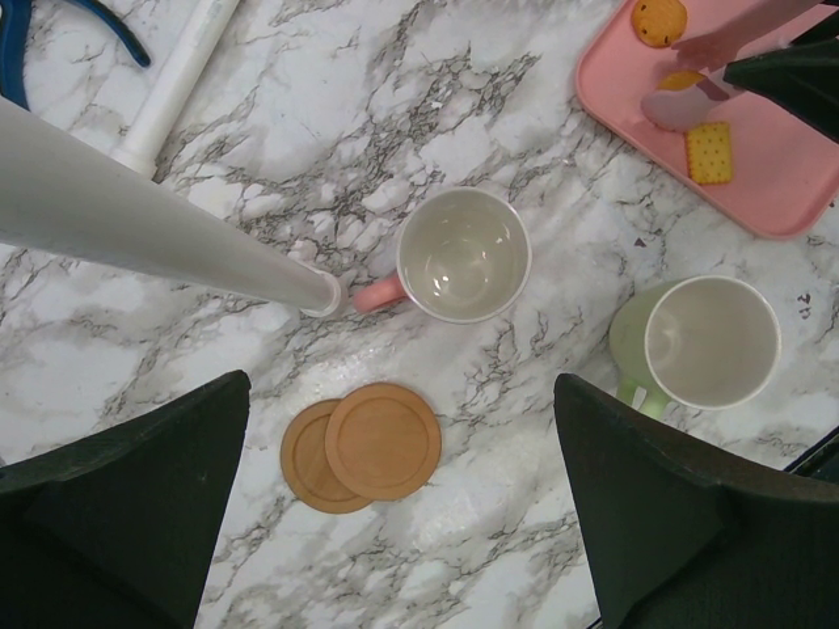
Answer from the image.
Looking at the image, are the gripper's fingertips to the left or to the right of the pink mug seen at 464,254? Answer: left
Horizontally in the photo, is the path from the pale green mug seen at 695,341 to the pink mug seen at 464,254 to the right or to the left? Answer: left
